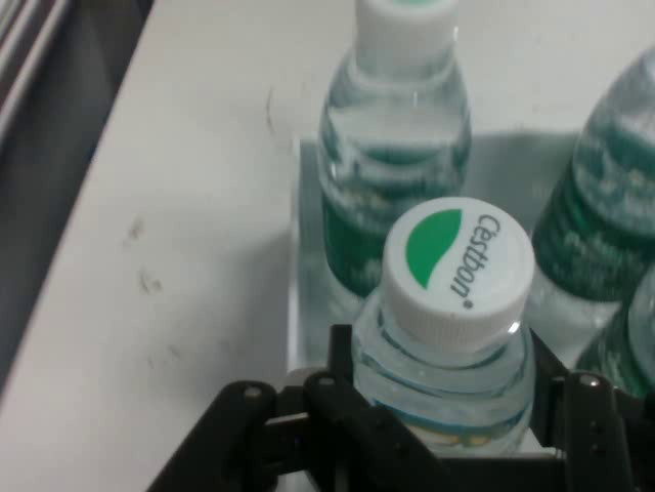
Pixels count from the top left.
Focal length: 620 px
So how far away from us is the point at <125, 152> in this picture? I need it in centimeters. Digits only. 41.2
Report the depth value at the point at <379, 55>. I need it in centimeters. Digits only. 19.1
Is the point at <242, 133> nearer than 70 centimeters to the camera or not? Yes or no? Yes.
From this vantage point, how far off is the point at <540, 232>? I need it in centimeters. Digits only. 30.5
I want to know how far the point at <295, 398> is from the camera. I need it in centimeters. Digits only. 13.9
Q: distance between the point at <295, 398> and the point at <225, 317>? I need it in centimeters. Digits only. 21.6
